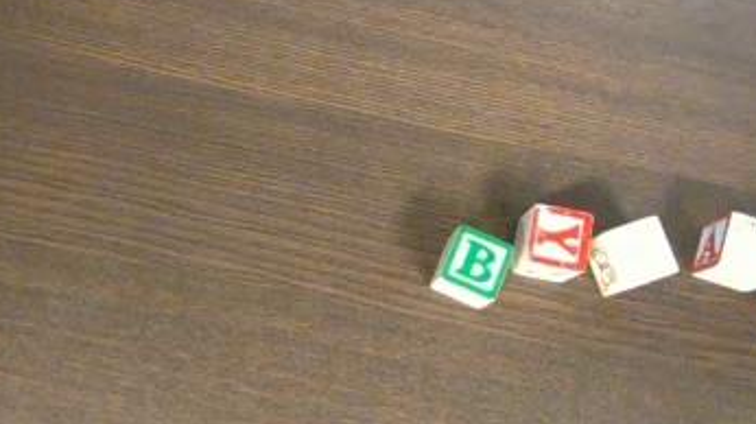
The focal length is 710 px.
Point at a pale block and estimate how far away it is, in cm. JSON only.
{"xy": [632, 254], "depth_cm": 35.1}
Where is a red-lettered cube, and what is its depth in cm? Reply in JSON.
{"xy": [551, 237], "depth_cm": 35.1}
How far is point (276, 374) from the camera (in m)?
0.372
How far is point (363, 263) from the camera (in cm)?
38.1
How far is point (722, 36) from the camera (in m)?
0.402
